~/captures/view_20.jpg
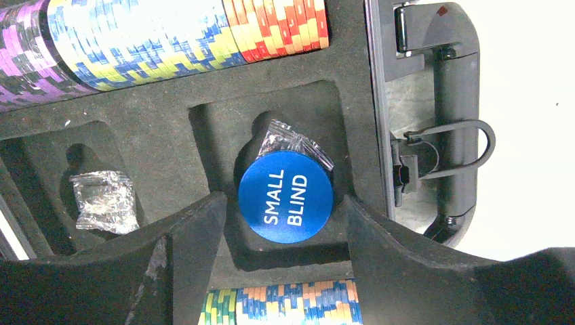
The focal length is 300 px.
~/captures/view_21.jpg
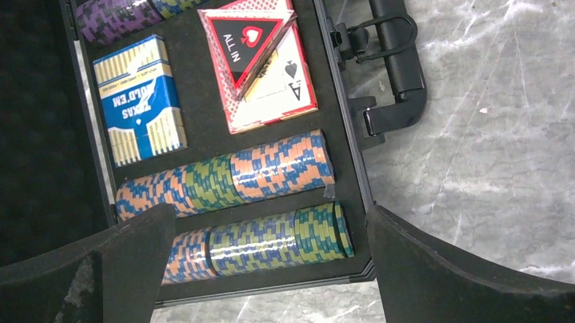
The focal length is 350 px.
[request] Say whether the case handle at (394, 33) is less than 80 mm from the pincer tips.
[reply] no
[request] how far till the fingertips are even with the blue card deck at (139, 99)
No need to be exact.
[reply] Looks like 135 mm.
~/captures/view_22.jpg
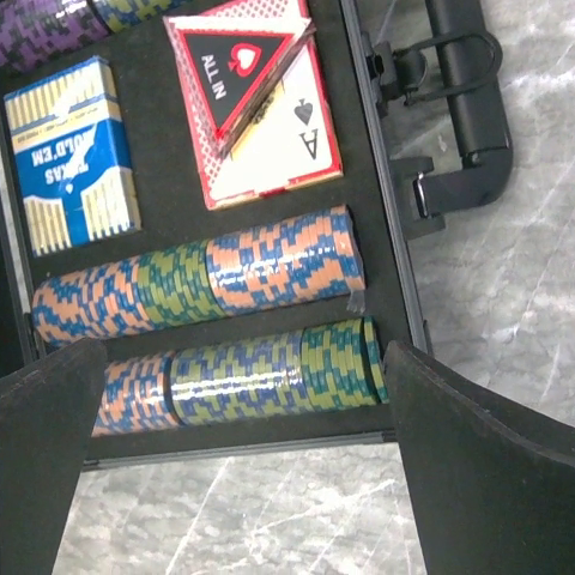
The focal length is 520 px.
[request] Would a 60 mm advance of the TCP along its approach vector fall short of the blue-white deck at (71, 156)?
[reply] yes
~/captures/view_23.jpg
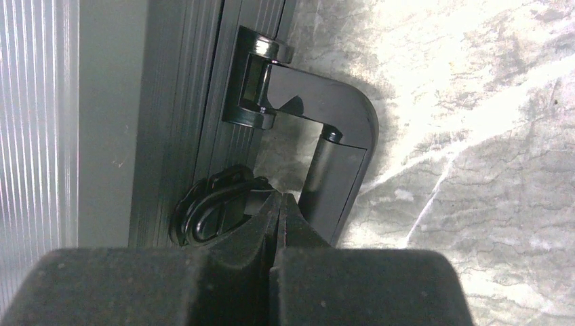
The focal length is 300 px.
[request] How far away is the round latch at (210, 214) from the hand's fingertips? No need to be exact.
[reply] About 39 mm from the round latch at (210, 214).
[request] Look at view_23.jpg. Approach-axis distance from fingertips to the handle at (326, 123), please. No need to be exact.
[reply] 11 mm in the pointing direction.
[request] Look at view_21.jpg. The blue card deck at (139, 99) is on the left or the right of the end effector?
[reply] Left, judging by the image.
